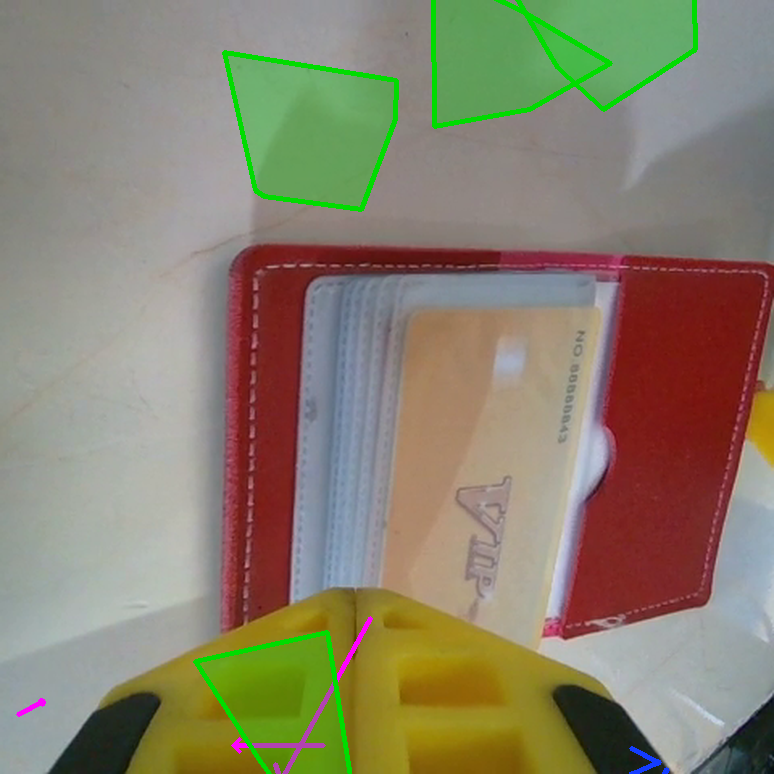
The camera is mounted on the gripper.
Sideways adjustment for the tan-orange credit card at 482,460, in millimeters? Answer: right: 24
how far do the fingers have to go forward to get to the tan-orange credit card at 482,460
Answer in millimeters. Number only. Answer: 31
